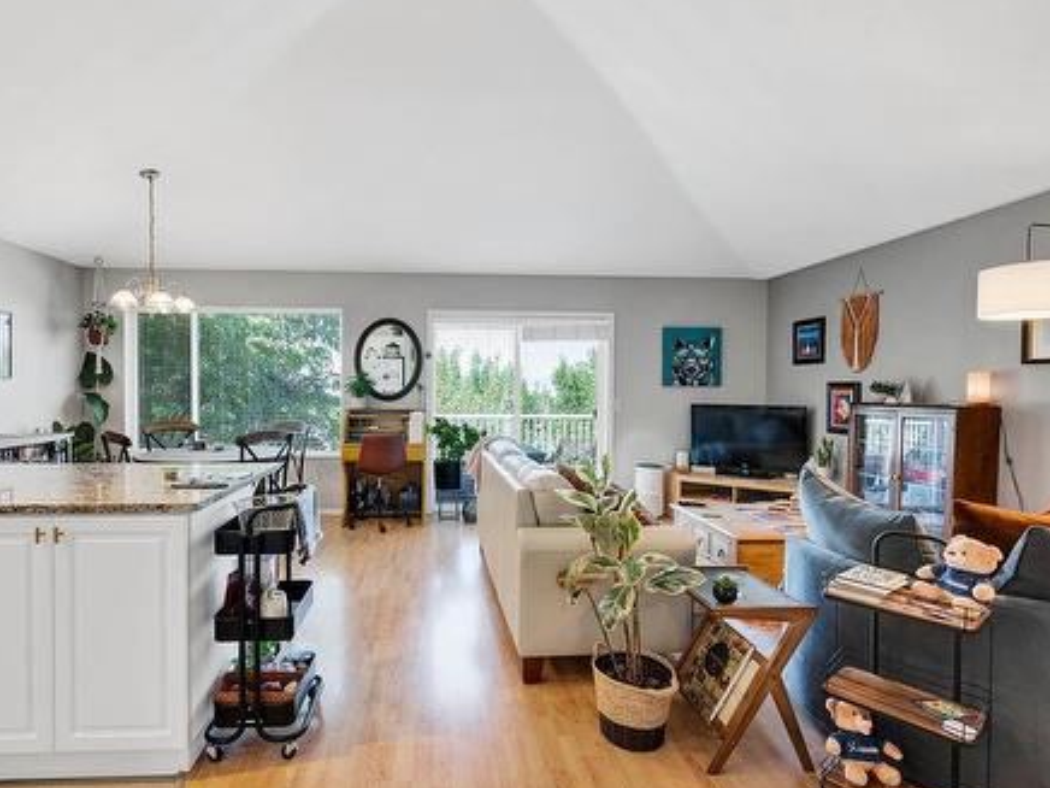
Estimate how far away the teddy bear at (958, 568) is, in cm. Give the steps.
Opposite edges: (917, 569), (998, 568)
Actual size ≈ 23.7 cm
Size in the image = √((998 − 917)² + (569 − 568)²) = 81 px
Focal length ≈ 630 px
Depth = focal length × actual size ÷ size in the image = 630 × 23.7 ÷ 81 = 184.3 cm
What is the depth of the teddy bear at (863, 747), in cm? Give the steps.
Opposite edges: (859, 706), (859, 786)
Actual size ≈ 25.4 cm
Size in the image = 786 − 706 = 80 px
Depth = focal length × actual size ÷ size in the image = 630 × 25.4 ÷ 80 = 200.0 cm
